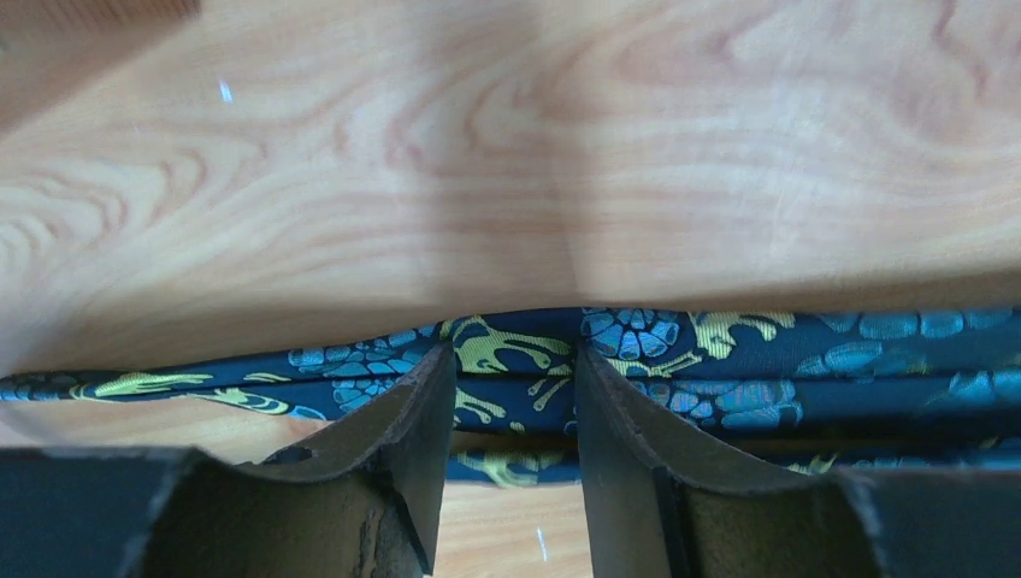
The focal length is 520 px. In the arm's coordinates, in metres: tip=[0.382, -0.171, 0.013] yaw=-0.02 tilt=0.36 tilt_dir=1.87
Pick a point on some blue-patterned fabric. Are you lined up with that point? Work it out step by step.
Blue-patterned fabric: pixel (909, 373)
Going straight down, the gripper lands at: (515, 354)
Gap right in the image: about 0.106 m
Gap up in the image: about 0.005 m, ignoring height (the point only appears below the landing spot because of the viewpoint)
Image right, in the arm's axes = (cos(yaw), sin(yaw)) = (cos(-0.02), sin(-0.02)) = (1.000, -0.020)
Image up, in the arm's axes = (-sin(yaw), cos(yaw)) = (0.020, 1.000)
Move = gap right * image right + gap up * image up = 0.106 * (1.000, -0.020) + 0.005 * (0.020, 1.000) = (0.106, 0.003) m
Target = tip + move = (0.382, -0.171) + (0.106, 0.003) = (0.488, -0.168) m
Distance to move = sqrt(0.106^2 + 0.003^2) = 0.106 m
Lined up (within 0.02 m)? 0.106 >= 0.02, so no
